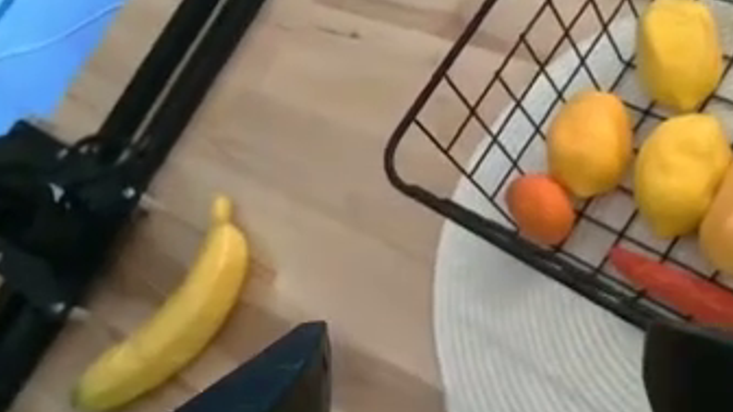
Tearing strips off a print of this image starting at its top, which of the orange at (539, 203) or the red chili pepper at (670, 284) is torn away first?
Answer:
The orange.
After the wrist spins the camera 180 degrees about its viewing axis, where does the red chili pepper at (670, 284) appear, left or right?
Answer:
Left.
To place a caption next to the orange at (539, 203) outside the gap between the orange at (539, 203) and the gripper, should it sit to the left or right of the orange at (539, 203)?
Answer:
Right.
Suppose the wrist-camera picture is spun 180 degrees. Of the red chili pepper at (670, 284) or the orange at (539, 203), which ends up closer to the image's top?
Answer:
The red chili pepper.
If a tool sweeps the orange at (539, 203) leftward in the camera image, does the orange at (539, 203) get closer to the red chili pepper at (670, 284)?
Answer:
No.
